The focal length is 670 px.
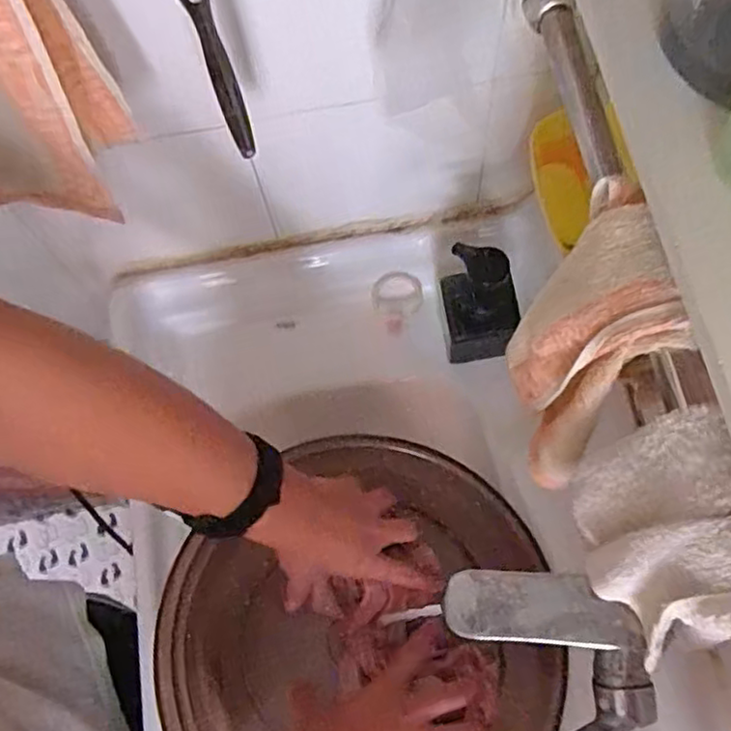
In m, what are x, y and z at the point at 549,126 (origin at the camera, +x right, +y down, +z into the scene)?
(0.145, -0.184, 0.531)

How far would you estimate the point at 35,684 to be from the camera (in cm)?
48.7

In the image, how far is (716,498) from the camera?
285mm

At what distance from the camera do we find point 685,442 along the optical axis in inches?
11.89

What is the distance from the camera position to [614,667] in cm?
45.1

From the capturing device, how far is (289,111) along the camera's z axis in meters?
0.539

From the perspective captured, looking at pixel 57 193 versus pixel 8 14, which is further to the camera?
pixel 57 193

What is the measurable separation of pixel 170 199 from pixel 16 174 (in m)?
0.191

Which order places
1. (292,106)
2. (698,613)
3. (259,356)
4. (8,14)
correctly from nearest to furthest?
(698,613) → (8,14) → (292,106) → (259,356)

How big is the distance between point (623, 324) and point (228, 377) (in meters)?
0.453

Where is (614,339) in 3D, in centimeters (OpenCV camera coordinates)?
(12.7, -1.3, 33.6)

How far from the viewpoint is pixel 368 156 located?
597 millimetres

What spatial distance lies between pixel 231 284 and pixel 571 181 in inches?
13.23

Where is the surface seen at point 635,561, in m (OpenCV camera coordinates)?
(0.136, 0.098, 0.322)

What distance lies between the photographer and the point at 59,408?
0.344m

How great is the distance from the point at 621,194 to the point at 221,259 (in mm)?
430

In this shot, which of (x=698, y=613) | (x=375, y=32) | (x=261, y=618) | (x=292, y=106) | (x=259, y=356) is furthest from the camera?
(x=259, y=356)

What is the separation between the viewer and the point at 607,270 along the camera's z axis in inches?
13.53

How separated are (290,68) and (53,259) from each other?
0.981ft

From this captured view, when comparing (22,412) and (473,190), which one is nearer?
(22,412)

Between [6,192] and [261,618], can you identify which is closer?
[6,192]

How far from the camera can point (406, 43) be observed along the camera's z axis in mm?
487

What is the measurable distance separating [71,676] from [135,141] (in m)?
0.423
